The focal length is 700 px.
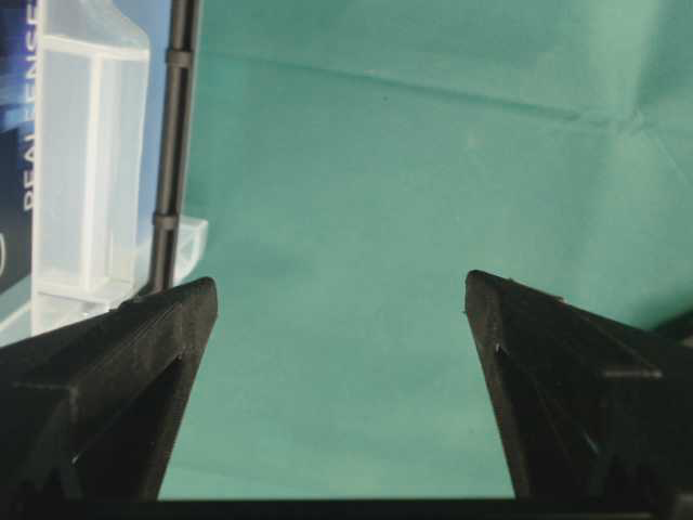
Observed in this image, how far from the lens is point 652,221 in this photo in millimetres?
352

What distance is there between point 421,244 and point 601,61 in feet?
0.400

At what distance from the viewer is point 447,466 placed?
1.339 feet

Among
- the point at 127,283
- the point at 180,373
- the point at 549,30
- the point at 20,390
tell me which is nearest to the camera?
the point at 20,390

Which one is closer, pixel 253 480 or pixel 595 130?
pixel 595 130

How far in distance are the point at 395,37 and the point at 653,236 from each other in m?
0.163

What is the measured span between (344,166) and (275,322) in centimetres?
9.5

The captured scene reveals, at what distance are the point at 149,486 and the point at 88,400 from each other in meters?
0.032

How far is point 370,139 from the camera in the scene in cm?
34.9

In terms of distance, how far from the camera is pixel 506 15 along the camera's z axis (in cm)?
32.5

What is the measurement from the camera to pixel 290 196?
0.361m

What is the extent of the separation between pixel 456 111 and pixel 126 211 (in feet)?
0.626

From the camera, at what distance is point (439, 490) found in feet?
1.362

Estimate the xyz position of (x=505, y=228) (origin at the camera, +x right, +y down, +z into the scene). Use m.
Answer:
(0.083, -0.021, 0.359)

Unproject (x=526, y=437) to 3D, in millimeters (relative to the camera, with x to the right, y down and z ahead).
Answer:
(33, 30, 125)

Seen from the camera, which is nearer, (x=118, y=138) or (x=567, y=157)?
(x=118, y=138)

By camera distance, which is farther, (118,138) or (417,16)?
(417,16)

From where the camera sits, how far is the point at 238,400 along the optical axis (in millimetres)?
404

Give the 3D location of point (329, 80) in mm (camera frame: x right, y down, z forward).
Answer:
(-6, -91, 341)

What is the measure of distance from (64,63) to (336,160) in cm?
18.8

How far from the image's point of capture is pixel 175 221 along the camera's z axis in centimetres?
26.2

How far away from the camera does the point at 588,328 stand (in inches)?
4.38

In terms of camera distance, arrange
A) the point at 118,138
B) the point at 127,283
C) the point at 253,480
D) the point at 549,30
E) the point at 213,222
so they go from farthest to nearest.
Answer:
the point at 253,480 → the point at 213,222 → the point at 549,30 → the point at 127,283 → the point at 118,138
